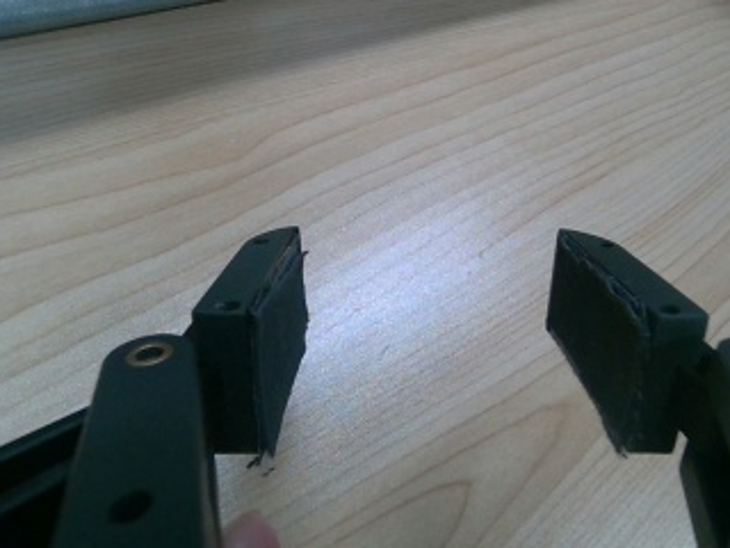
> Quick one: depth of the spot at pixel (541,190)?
About 18.7 centimetres.
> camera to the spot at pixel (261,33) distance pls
About 19.9 centimetres.
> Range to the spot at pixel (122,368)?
About 7.3 centimetres.
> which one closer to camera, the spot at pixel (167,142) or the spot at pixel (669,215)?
The spot at pixel (167,142).
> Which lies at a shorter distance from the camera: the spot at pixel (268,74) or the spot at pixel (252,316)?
The spot at pixel (252,316).
